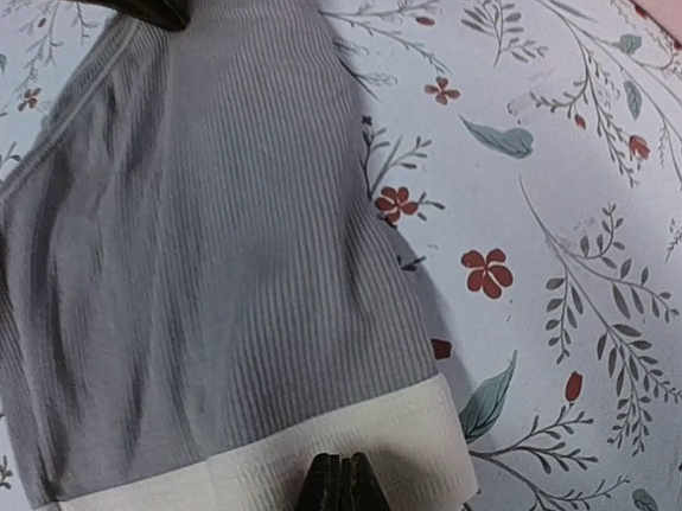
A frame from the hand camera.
Report the depth value at pixel x=369, y=344. Answer: 4.1 inches
I'd like the distance from the camera to pixel x=405, y=165. Answer: 5.1 inches
In this picture, how far from the camera is pixel x=406, y=307? Answer: 4.3 inches
Can you tell how far pixel x=298, y=100 is from the camera? Answer: 4.9 inches
Find the depth of pixel x=548, y=26. Answer: 5.8 inches
Can you tell how far pixel x=154, y=361 is from the camera? Answer: 4.1 inches
How far back from the lens is pixel x=125, y=350? Answer: 4.2 inches
